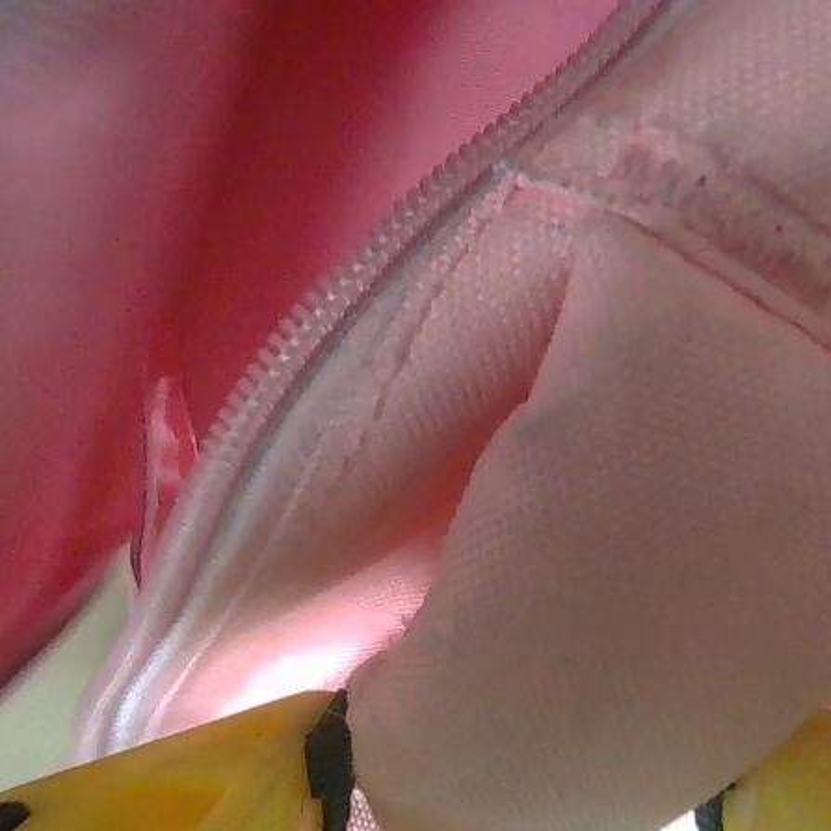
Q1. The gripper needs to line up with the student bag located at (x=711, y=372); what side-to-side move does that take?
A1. right by 1.6 cm

